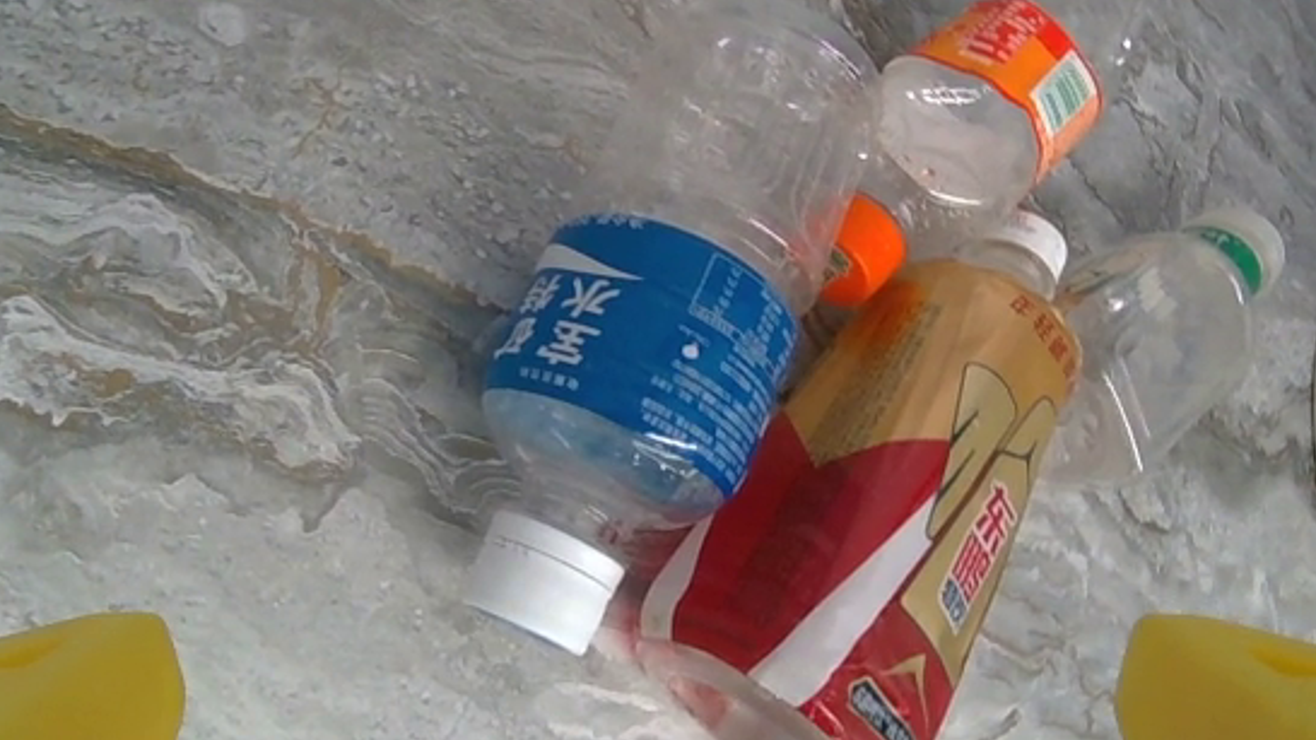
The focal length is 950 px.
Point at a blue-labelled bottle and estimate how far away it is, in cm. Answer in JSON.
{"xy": [639, 360], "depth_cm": 19.4}
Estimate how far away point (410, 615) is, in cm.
22.2
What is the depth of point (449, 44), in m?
0.245
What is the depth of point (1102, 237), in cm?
39.6
